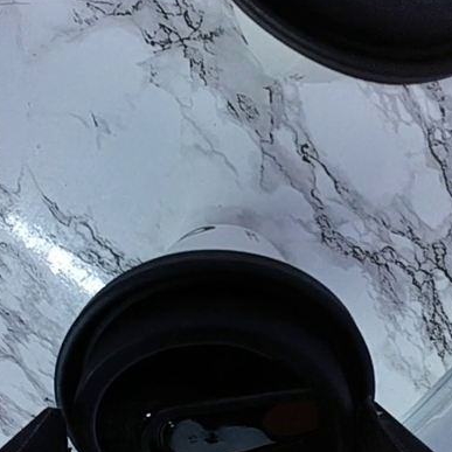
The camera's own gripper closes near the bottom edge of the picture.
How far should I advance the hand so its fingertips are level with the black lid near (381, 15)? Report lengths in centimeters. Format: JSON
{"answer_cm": 1.8}

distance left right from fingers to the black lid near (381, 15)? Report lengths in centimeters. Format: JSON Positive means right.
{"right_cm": 3.4}

